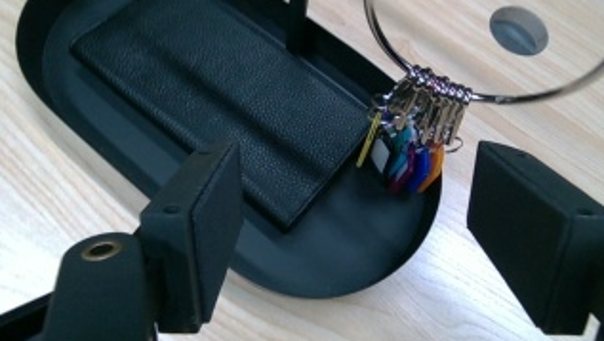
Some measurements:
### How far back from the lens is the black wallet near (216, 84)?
about 291mm

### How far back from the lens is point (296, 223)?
about 255mm

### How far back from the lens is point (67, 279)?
about 64mm

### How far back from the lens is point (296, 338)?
about 239mm

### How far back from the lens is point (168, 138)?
about 276mm

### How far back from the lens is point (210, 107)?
about 284mm

